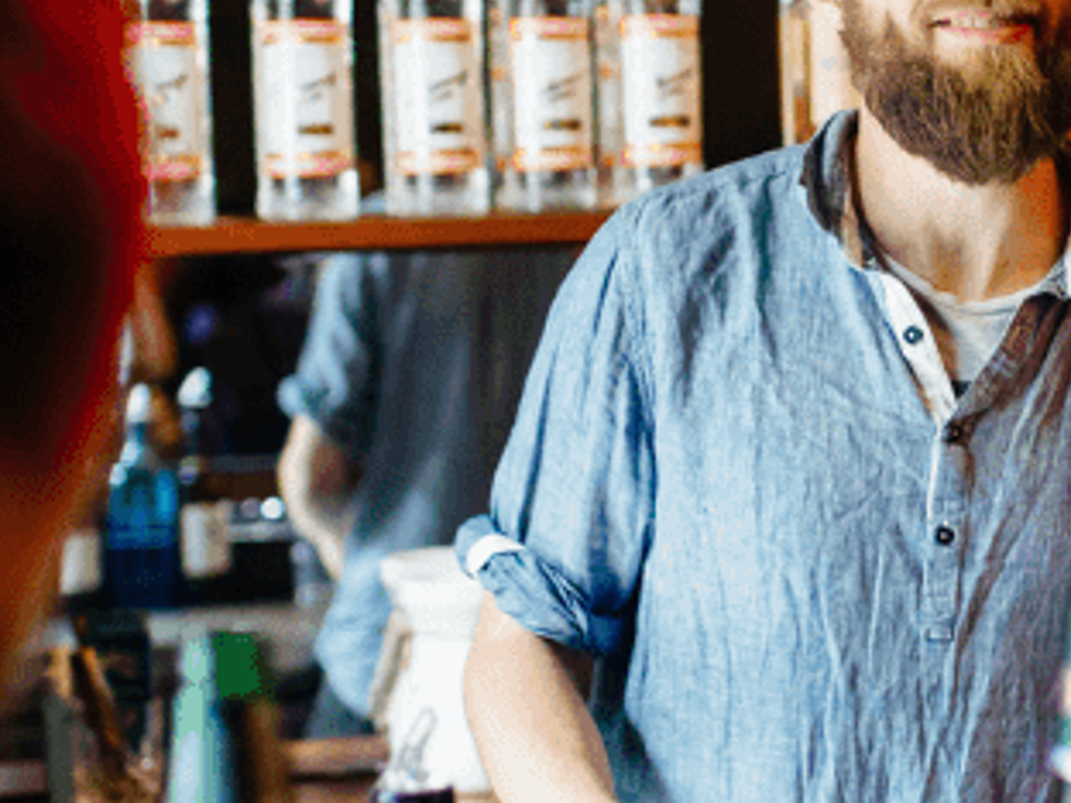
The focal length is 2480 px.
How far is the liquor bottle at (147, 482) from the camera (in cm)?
271.3
